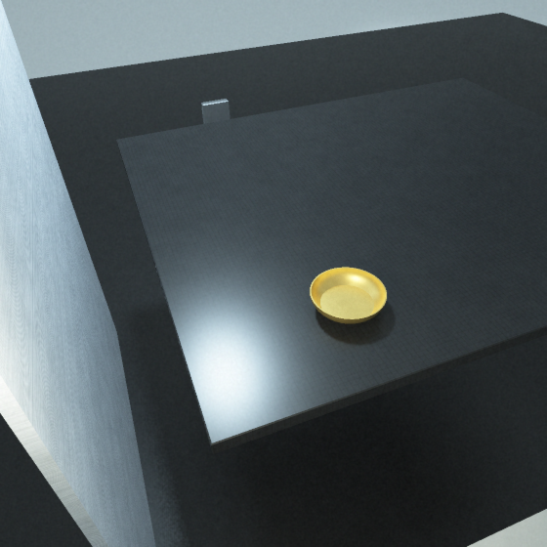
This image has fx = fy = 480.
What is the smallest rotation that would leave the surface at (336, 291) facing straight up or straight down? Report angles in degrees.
1 degree
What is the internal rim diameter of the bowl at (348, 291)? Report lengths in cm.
13.8 centimeters
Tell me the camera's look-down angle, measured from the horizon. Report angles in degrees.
41 degrees
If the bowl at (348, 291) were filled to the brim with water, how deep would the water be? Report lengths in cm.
2.9 centimeters
